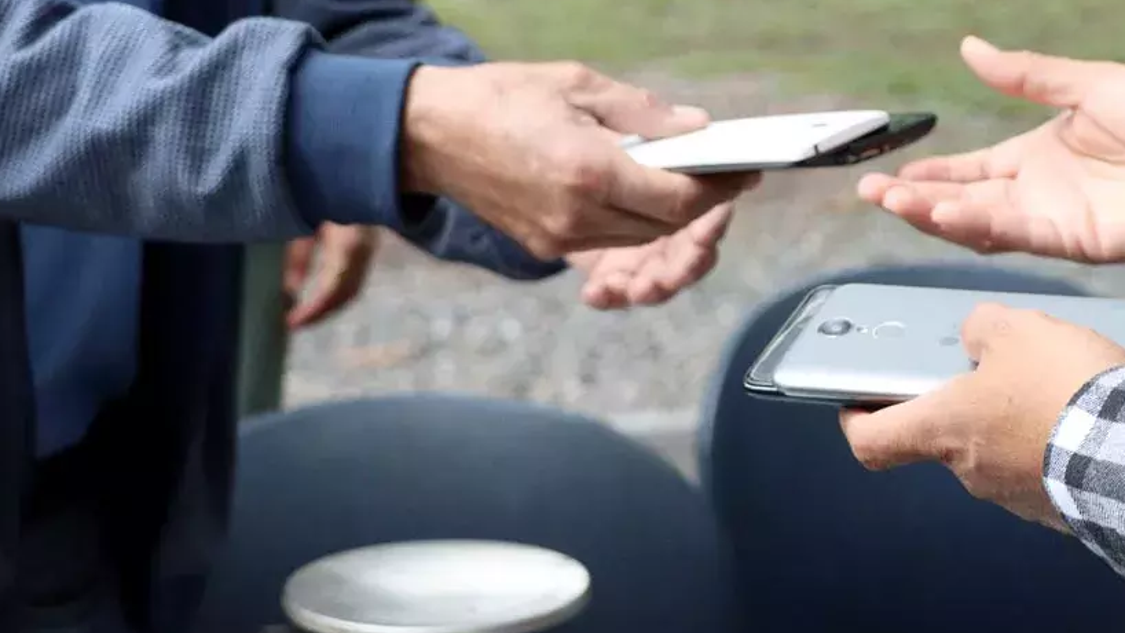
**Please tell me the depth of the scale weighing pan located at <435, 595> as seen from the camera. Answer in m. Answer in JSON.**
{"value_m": 1.414}

